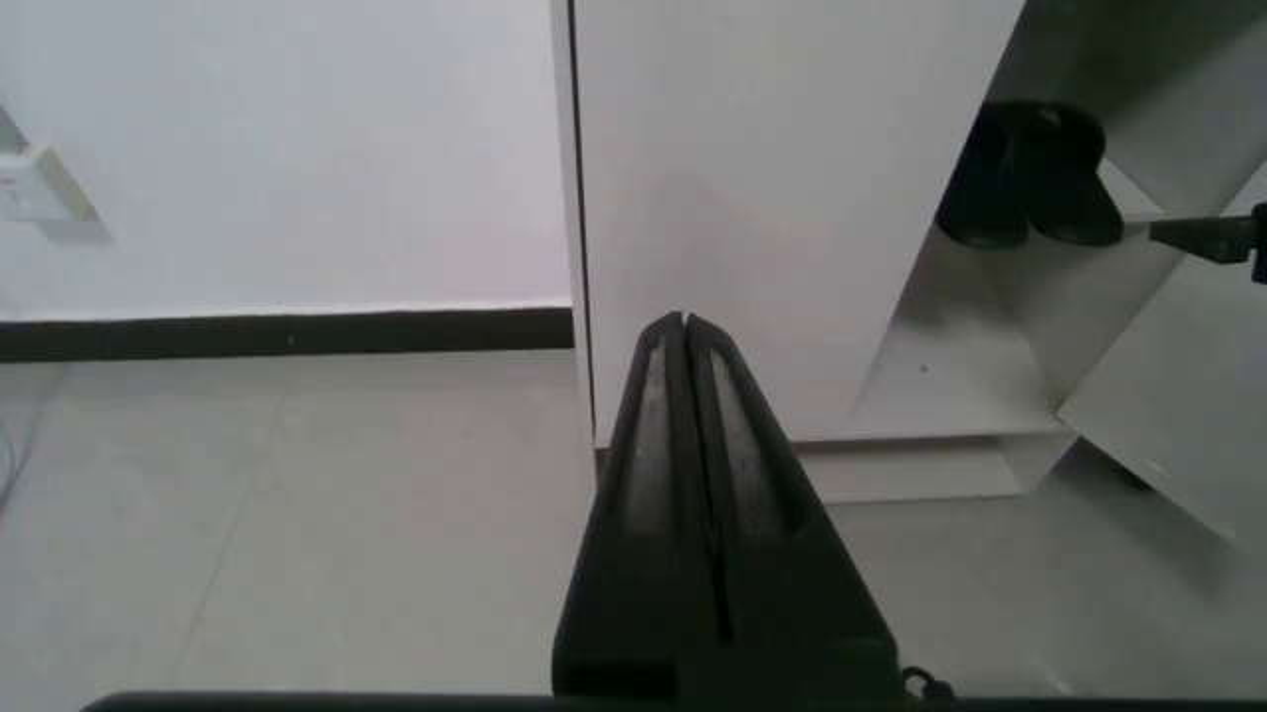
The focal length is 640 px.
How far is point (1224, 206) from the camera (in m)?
0.35
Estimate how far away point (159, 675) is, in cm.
44.9
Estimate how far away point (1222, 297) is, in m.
0.36
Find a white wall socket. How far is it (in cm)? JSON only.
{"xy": [42, 196], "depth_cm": 48.3}
